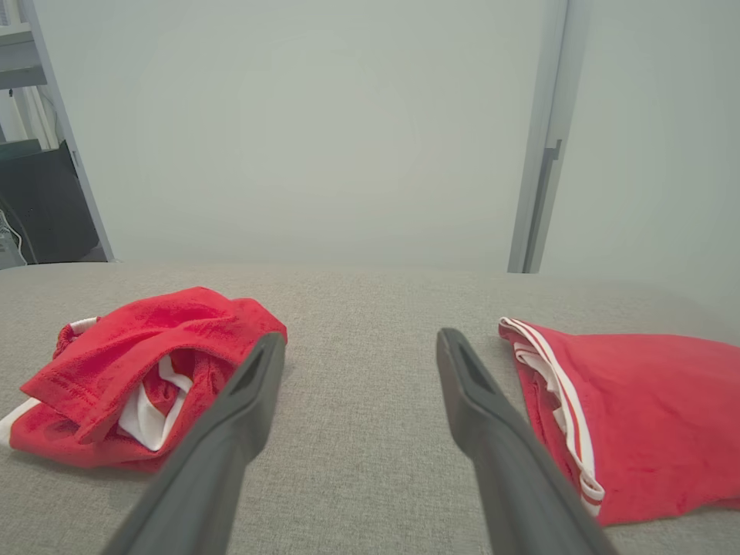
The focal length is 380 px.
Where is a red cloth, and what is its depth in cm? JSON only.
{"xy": [141, 368], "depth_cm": 20.8}
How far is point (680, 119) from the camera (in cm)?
63.4
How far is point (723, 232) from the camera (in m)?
0.71
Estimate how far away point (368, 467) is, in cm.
23.5
